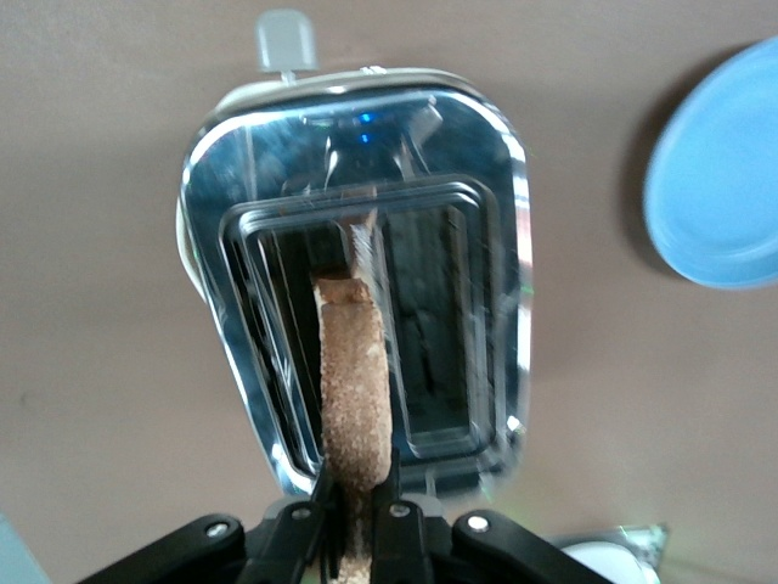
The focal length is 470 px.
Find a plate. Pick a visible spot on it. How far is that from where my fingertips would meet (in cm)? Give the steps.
Where the fingertips would meet: at (363, 475), depth ≈ 16.4 cm
Plate: at (711, 177), depth ≈ 38.1 cm
Forward = object depth - fingertip depth = 38.1 - 16.4 = 21.7 cm
Right of the fingertips ≈ 27.1 cm
Down from the fingertips ≈ -16.0 cm
Straight-line distance = √(forward² + right² + down²) = √(21.7² + 27.1² + (-16.0)²) = 38.2 cm
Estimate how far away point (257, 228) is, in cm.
19.9
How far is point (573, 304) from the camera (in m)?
0.437
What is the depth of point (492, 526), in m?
0.109
